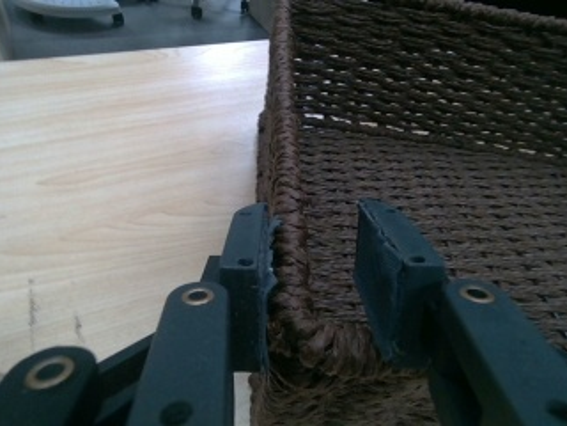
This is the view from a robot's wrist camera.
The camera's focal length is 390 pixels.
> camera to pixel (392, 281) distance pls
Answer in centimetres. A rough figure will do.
Close to 8 cm.
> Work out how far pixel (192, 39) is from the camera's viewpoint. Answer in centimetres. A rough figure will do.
About 172 cm.
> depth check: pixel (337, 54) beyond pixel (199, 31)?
No
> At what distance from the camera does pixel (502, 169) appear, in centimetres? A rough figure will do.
I'd say 33 cm.
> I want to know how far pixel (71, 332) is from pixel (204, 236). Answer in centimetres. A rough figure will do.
My estimate is 9 cm.
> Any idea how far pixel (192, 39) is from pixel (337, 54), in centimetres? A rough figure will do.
About 164 cm.
